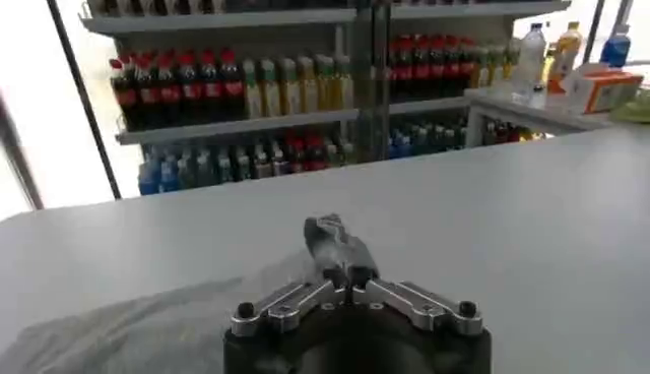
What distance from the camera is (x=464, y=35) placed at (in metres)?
1.71

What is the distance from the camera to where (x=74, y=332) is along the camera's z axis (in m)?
0.28

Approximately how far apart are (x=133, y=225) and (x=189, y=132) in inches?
32.58

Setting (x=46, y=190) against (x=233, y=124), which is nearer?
(x=233, y=124)

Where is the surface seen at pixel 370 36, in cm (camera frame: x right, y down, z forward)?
(15.3, -53.9, 116.1)

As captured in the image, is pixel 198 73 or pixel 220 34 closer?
pixel 198 73

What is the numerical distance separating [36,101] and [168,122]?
94.6 cm

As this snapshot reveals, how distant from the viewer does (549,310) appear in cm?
28.8

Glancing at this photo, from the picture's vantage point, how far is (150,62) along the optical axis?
1176 millimetres

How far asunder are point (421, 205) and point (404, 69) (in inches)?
40.82

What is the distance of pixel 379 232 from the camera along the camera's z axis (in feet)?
1.34

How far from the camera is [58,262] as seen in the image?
378 mm

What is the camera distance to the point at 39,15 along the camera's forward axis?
1.49 metres

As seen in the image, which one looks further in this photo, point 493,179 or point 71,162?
point 71,162

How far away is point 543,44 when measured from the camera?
1017mm

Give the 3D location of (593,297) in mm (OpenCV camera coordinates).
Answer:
(241, 95, 299)

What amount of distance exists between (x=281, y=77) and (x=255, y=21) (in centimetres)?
20.9
